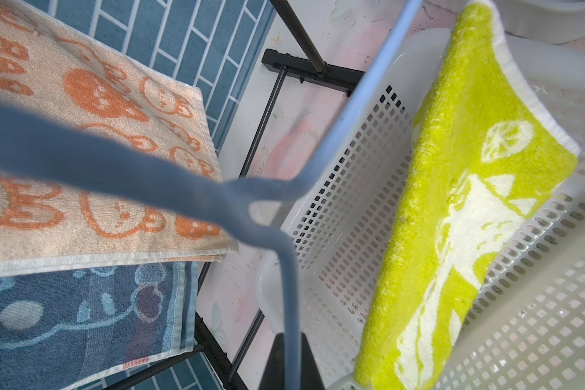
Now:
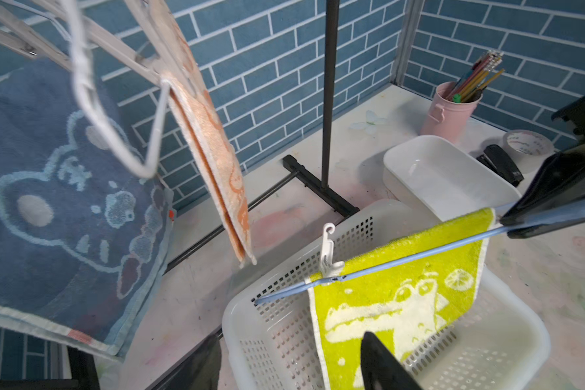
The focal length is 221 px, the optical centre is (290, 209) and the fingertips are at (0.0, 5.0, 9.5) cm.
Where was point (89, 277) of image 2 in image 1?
[103, 336]
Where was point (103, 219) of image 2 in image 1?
[93, 276]
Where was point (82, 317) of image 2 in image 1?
[127, 352]
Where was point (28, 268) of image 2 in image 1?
[37, 369]
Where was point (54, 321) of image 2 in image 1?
[102, 370]
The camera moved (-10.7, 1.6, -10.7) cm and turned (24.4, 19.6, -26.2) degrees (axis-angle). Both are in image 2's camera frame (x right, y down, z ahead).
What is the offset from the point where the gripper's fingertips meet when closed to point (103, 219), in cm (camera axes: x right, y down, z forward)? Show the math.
Same point in image 1: (93, 276)
Lens distortion: small
Without the rotation = (93, 276) rotated by (-24.4, -19.6, 26.2) degrees = (-249, 263)
Shift in x = -249 - 103 = -352 px
Pixels from centre = -249 - 290 = -539 px
Depth = (focal length * move right - pixels from centre * move ahead) / shift = (221 * (-10.7) - (-539) * (-10.7)) / (-352) = (-2364.7 - 5767.3) / (-352) = -8132 / (-352) = 23.1 cm
Right of the camera ≈ -19.5 cm
Down from the camera ≈ 0.9 cm
From the fingertips = (right, down, depth) - fingertips = (-19.5, 0.9, 23.1) - (0.0, 5.0, 9.5) = (-19.5, -4.1, 13.6) cm
Between the fingers? no
